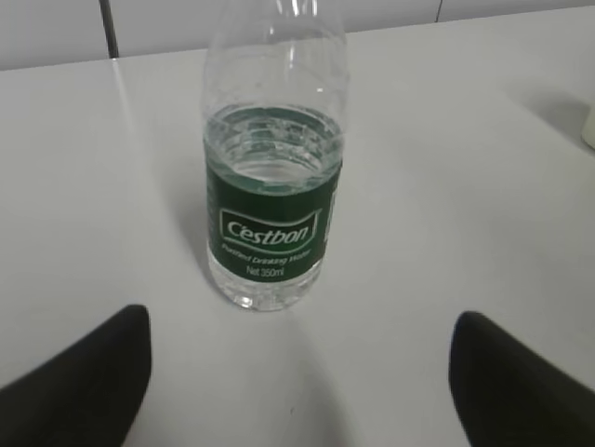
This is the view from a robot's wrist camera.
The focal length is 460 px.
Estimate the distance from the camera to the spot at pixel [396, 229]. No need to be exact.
28 cm or so.
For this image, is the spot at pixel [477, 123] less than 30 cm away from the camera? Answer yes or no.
no
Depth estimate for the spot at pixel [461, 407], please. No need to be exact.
Its depth is about 11 cm.
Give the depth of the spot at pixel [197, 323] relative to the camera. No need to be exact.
Somewhere near 22 cm.
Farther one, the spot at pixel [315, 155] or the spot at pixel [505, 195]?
The spot at pixel [505, 195] is farther.
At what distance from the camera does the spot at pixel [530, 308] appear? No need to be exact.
That's 24 cm.
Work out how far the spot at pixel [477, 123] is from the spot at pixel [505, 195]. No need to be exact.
Just about 10 cm.
